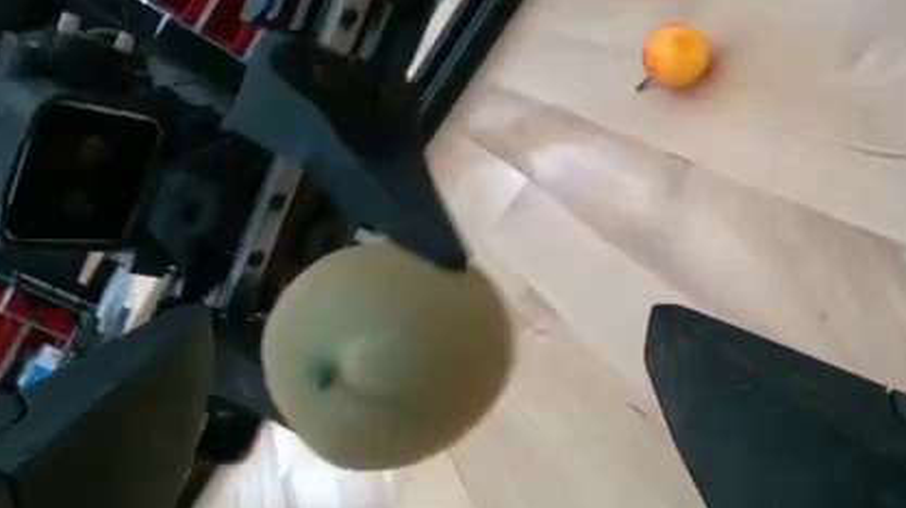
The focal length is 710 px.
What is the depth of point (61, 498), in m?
0.065
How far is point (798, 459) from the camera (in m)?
0.075
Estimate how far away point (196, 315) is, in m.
0.102
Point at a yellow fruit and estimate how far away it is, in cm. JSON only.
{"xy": [387, 333], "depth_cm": 14.0}
